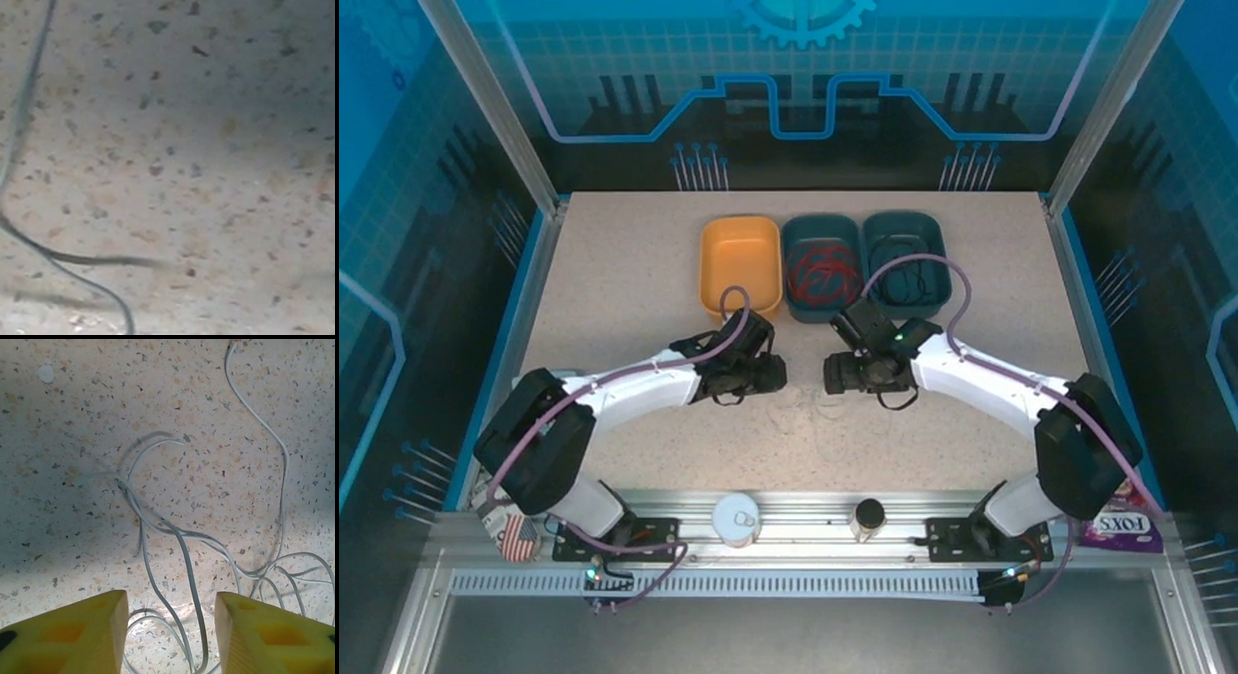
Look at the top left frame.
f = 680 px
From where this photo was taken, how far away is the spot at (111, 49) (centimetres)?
16.6 centimetres

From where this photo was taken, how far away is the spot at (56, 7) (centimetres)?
16.7 centimetres

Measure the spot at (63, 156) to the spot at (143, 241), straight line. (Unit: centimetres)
2.9 centimetres

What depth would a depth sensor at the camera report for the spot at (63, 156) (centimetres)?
17.1 centimetres

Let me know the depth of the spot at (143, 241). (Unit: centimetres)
17.0 centimetres

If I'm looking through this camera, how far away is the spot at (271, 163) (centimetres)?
16.3 centimetres

